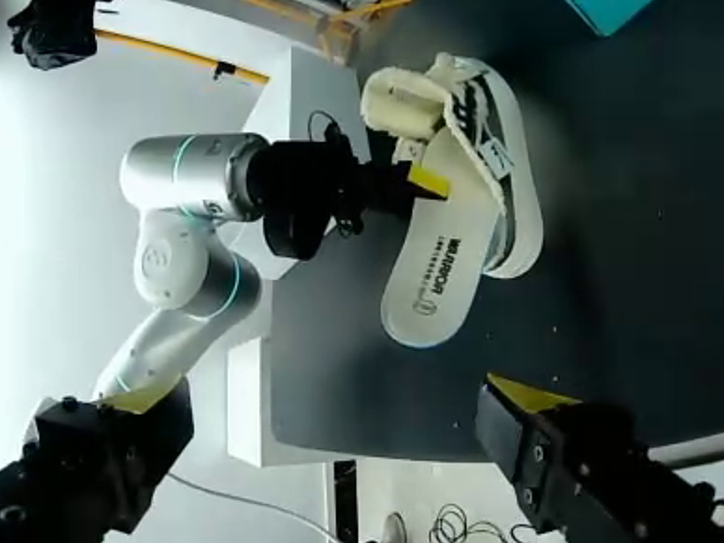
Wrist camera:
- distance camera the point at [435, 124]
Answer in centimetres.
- 38.6 centimetres
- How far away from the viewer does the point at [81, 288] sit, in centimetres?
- 131.8 centimetres
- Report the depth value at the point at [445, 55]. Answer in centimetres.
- 36.0 centimetres
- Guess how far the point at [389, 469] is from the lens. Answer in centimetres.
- 154.9 centimetres
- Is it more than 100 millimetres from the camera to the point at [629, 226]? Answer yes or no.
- yes
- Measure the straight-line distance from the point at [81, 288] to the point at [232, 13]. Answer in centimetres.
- 175.3 centimetres
